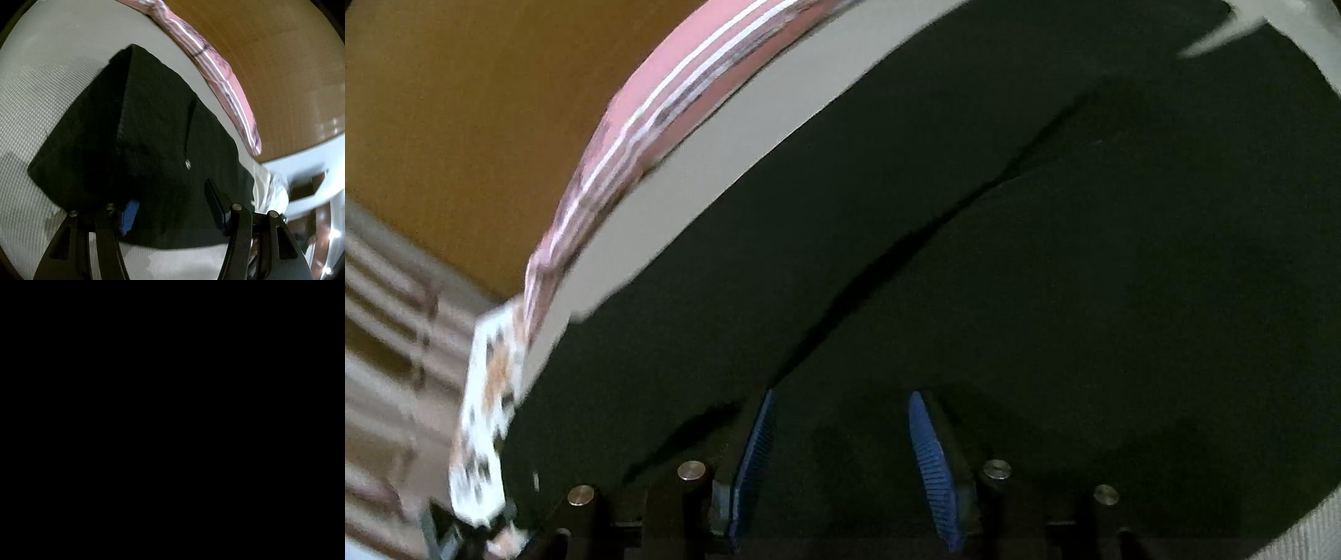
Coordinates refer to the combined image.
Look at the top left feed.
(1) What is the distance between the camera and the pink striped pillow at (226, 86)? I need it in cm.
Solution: 44.1 cm or so.
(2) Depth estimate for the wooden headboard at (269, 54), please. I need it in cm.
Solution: It's roughly 39.6 cm from the lens.
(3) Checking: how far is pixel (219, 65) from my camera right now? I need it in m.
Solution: Somewhere near 0.401 m.
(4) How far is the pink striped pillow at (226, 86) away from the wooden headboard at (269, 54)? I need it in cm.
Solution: I get 34.2 cm.
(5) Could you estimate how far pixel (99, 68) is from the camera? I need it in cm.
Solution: The camera is 14.4 cm from pixel (99, 68).
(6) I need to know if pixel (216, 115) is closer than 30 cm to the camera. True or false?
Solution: False.
